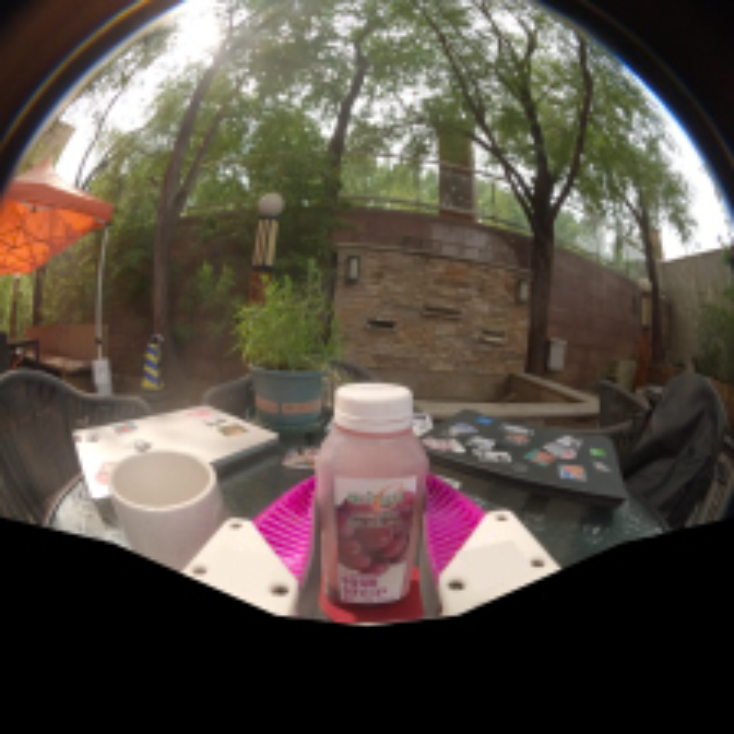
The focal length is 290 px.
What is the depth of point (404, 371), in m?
3.168
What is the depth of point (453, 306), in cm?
312.7
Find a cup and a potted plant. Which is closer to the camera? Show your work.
Cup: at (162, 489), depth ~ 16.1 cm
Potted plant: at (286, 345), depth ~ 46.8 cm
Depths: 16.1 < 46.8
Answer: cup
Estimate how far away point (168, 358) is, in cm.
265.0
